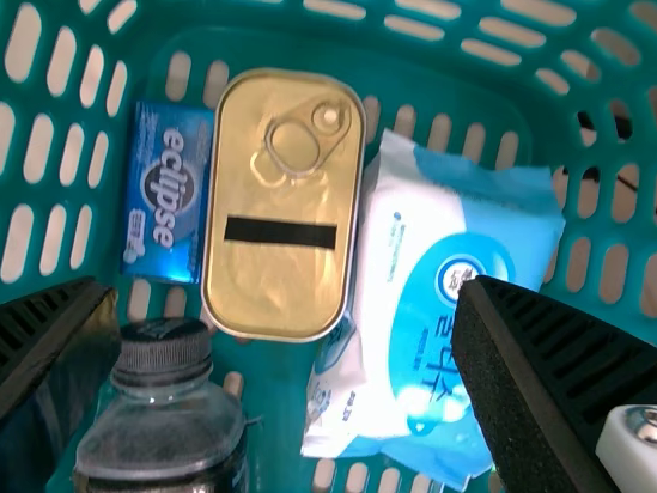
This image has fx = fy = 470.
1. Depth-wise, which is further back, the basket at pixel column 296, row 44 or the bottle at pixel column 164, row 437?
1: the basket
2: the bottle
1
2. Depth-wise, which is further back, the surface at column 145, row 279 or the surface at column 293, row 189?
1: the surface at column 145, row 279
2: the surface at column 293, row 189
1
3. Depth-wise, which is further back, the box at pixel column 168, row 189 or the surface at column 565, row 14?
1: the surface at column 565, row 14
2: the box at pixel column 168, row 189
2
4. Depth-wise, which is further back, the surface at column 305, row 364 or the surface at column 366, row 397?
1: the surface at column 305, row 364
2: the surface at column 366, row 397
1
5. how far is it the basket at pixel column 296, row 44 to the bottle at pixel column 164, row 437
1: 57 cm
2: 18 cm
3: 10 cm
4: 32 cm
2
